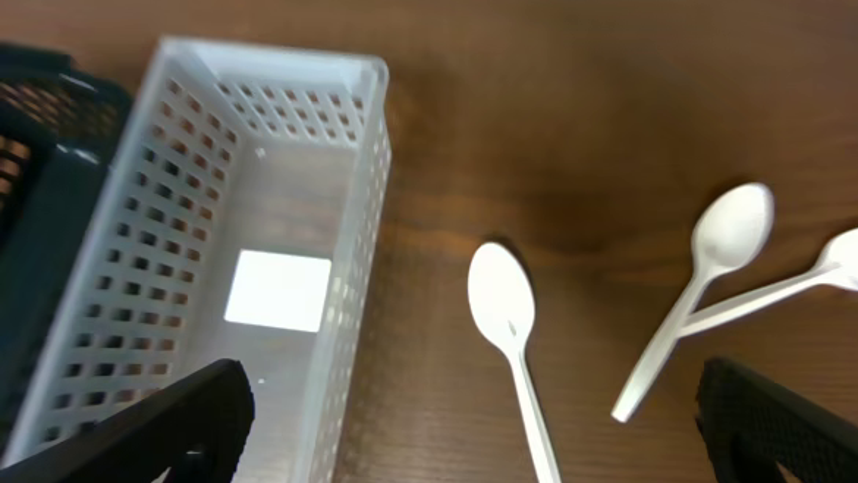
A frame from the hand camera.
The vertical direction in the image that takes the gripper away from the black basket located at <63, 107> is down.
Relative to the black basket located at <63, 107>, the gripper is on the right.
